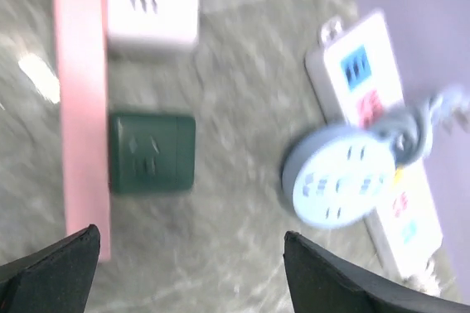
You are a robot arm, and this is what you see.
Q1. How far would my fingertips travel in a straight line to get to the dark green cube socket at (152, 146)?
A1. 8.2 centimeters.

Q2. How far apart are the jaw tips and the white cube socket at (147, 26)?
A2. 13.2 centimeters.

Q3. Check whether the pink bar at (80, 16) sits less than 10 centimeters away from the jaw tips.
A3. No.

